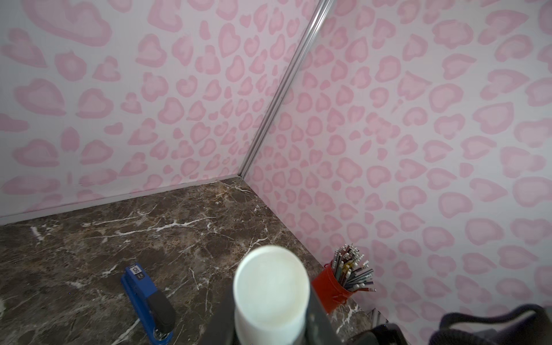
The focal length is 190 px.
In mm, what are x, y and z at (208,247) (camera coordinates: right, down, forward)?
(-168, 198, 544)

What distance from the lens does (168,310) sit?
340 millimetres

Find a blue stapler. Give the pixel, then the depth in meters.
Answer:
(147, 301), 0.345 meters

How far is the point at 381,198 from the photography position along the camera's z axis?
64.5cm

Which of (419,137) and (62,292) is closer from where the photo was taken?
(62,292)

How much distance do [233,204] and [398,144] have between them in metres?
0.587

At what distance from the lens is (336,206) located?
2.400ft

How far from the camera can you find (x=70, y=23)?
31.3 cm

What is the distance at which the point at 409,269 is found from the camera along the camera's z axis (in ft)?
2.031

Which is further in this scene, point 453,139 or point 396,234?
point 396,234

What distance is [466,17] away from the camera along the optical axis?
1.625 ft

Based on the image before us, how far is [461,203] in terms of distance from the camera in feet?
1.761

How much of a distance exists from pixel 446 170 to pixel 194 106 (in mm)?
743

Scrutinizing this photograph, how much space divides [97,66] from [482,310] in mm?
1074

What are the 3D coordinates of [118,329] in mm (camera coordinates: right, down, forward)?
(-262, 258, 337)

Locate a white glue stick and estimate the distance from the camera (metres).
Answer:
(270, 277), 0.063 metres

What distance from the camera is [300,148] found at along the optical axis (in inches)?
30.98

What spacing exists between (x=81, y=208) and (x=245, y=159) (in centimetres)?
57.7

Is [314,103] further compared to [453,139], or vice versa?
[314,103]
